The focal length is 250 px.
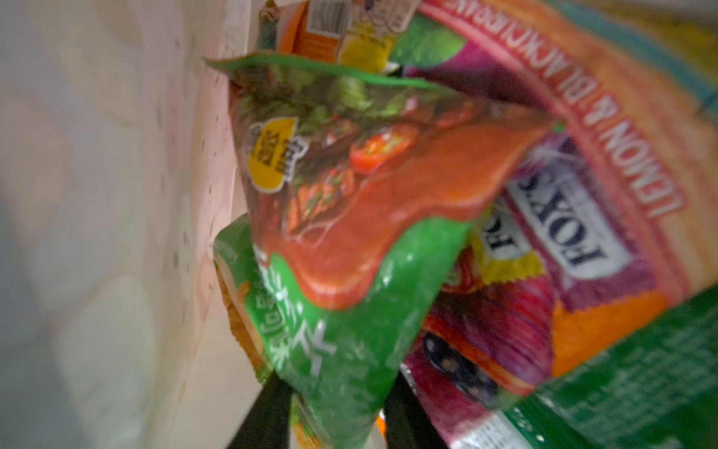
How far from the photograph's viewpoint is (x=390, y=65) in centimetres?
6.8

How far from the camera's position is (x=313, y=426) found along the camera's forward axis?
0.251 feet

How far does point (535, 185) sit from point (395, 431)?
2.57 inches

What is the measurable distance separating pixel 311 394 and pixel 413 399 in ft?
0.094

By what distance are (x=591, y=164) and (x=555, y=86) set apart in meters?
0.017

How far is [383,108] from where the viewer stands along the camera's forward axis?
2.44 inches

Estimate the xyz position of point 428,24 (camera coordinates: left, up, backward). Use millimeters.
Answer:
(-21, 47, -62)

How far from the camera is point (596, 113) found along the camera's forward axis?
5.2 centimetres

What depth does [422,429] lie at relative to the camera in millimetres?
62

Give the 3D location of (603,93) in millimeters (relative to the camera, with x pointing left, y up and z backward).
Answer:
(-54, 26, -52)

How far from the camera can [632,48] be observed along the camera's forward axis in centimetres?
5.1

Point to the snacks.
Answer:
(350,272)

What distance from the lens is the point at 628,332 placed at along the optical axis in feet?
0.199

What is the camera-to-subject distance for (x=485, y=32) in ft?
0.190
